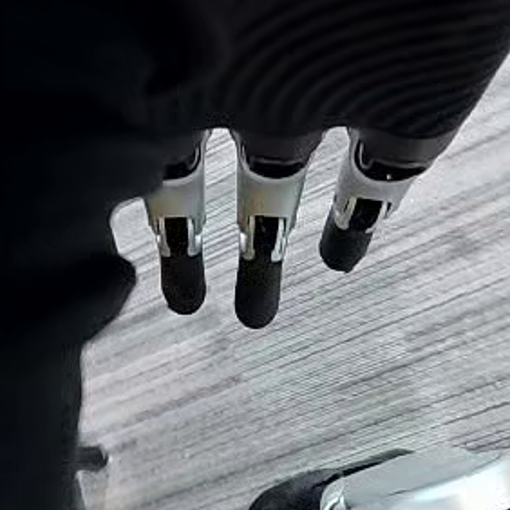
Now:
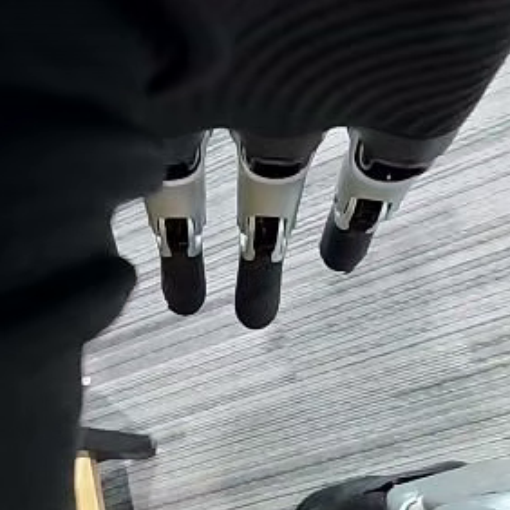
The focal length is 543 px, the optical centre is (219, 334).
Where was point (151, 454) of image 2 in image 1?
[102, 465]
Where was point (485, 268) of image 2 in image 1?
[414, 260]
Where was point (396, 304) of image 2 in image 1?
[333, 300]
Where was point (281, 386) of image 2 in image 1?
[227, 387]
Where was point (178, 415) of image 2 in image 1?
[127, 423]
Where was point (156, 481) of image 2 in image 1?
[110, 491]
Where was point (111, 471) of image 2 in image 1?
hidden
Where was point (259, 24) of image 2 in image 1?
on the gripper
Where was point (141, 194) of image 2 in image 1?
on the gripper
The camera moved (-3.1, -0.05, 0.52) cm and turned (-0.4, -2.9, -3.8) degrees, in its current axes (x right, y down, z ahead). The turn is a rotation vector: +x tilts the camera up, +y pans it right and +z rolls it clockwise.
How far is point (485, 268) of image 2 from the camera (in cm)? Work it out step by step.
Same point in image 1: (414, 260)
Lens distortion: small
Corrected for the turn = (414, 260) rotated by (0.4, 2.9, 3.8) degrees = (451, 269)
Disparity in x = 451 - 485 = -34 px
Pixels from centre = 451 - 219 = 232 px
Depth = (focal length * move right - pixels from centre * move ahead) / disparity = (543 * (-3.1) - 232 * 0.52) / (-34) = (-1683.3 - 120.64) / (-34) = -1803.94 / (-34) = 53.1 cm
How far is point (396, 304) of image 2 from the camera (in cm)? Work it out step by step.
Same point in image 1: (333, 300)
Lens distortion: small
Corrected for the turn = (333, 300) rotated by (0.4, 2.9, 3.8) degrees = (364, 304)
Disparity in x = 364 - 396 = -32 px
Pixels from centre = 364 - 219 = 145 px
Depth = (focal length * move right - pixels from centre * move ahead) / disparity = (543 * (-3.1) - 145 * 0.52) / (-32) = (-1683.3 - 75.4) / (-32) = -1758.7 / (-32) = 55.0 cm
